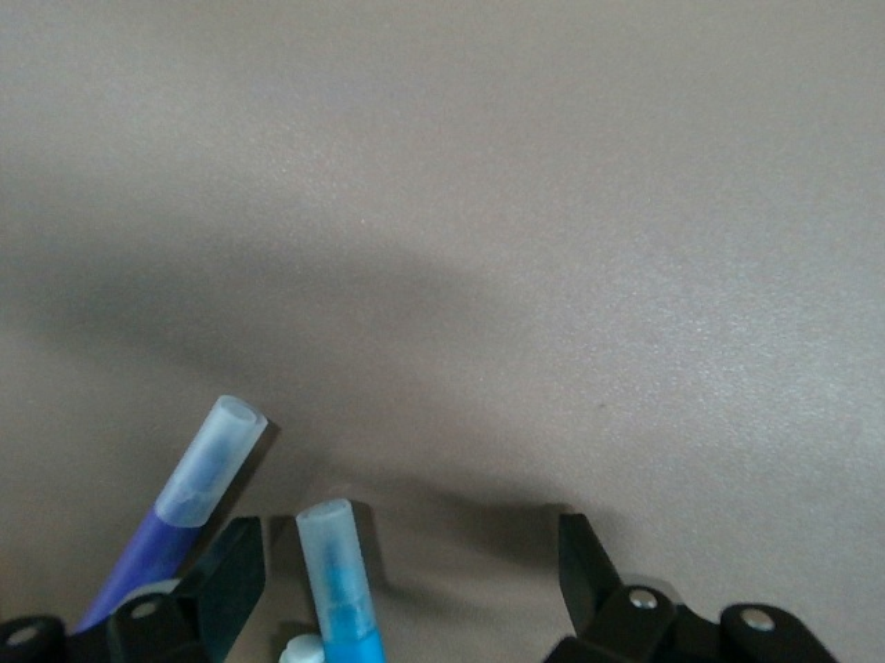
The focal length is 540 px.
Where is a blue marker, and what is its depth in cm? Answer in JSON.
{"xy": [228, 434], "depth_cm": 14.6}
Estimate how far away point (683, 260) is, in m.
0.145
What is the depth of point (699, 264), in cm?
14.5
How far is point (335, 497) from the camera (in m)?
0.153
